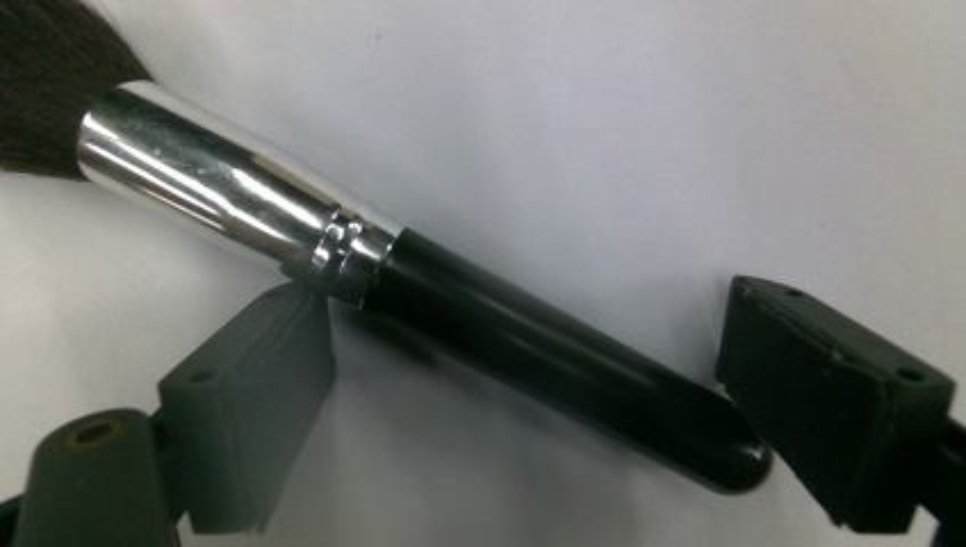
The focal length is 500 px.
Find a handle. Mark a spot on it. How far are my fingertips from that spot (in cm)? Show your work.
Where the fingertips would meet: at (521, 301), depth ~ 11.2 cm
Handle: at (509, 333), depth ~ 8.6 cm
Forward = object depth - fingertip depth = 8.6 - 11.2 = -2.6 cm
Right of the fingertips ~ -0.4 cm
Down from the fingertips ~ 0.4 cm
Distance = sqrt(forward**2 + right**2 + down**2) = sqrt((-2.6)**2 + (-0.4)**2 + 0.4**2) = 2.7 cm
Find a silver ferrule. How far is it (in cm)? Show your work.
Location: (162, 153)
Edge pixels: (87, 114), (382, 261)
Size in the image = sqrt((382 - 87)**2 + (261 - 114)**2) = 330 px
Physical size ~ 5.5 cm
Depth = focal length * physical size / size in the image = 500 * 5.5 / 330 = 8.3 cm
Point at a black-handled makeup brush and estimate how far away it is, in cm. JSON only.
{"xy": [92, 119], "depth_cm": 8.2}
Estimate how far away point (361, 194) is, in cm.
9.9
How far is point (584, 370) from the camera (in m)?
0.086
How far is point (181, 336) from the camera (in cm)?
10.1
